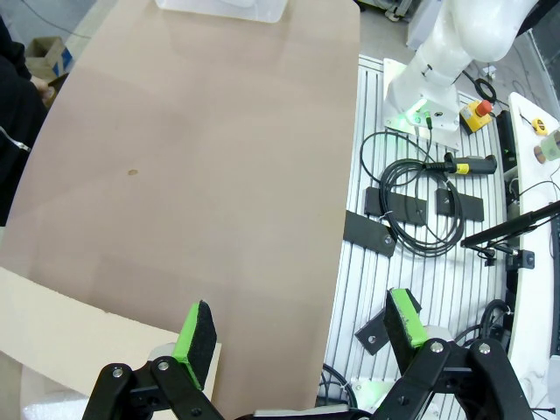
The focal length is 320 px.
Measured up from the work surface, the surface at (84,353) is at 11 cm.
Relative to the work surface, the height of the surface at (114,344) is 11 cm.
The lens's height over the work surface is 48 cm.
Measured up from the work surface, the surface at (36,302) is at 11 cm.
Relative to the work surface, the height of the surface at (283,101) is 0 cm.
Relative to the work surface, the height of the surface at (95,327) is 11 cm.
